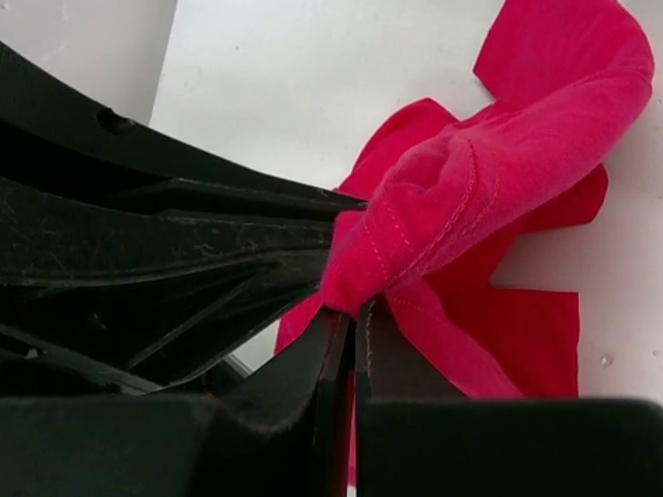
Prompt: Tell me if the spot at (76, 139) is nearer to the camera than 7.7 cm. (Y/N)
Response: N

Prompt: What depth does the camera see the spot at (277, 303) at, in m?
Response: Around 0.174 m

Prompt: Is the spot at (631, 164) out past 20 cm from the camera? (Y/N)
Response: Y

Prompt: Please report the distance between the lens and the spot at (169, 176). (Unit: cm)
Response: Around 14.2 cm

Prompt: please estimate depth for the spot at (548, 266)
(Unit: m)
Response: Around 0.330 m

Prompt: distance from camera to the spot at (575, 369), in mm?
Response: Around 302 mm

